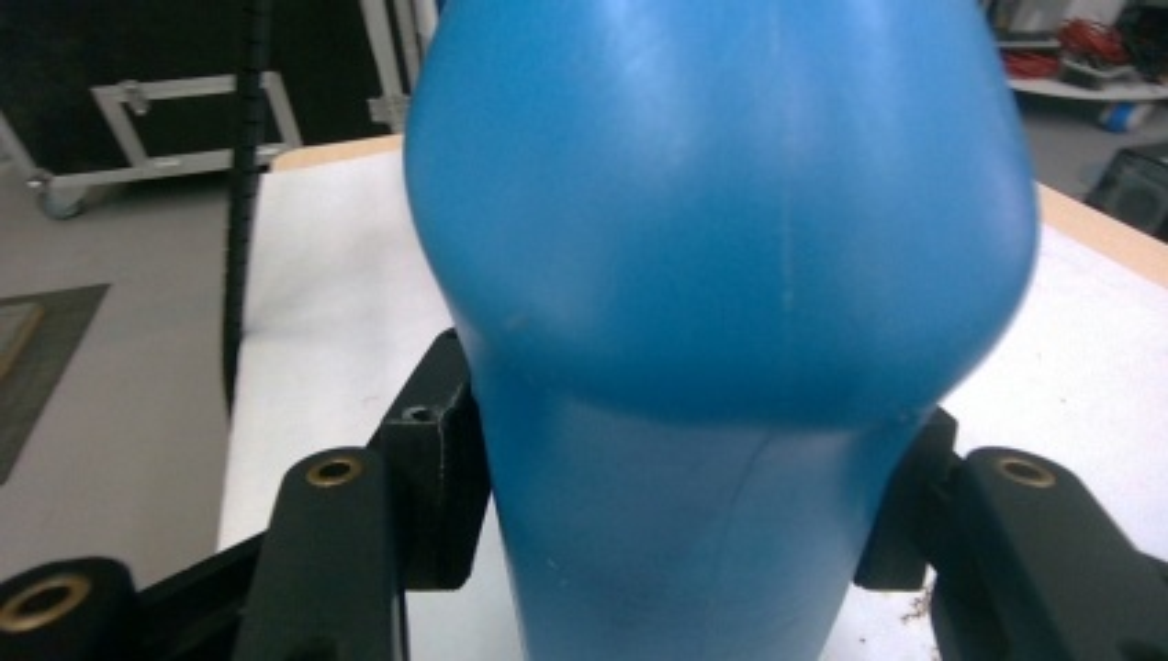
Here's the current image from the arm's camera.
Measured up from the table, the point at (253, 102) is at 0.110 m.
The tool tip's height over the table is 0.127 m.
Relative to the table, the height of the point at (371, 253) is 0.000 m.
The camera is 0.207 m above the table.
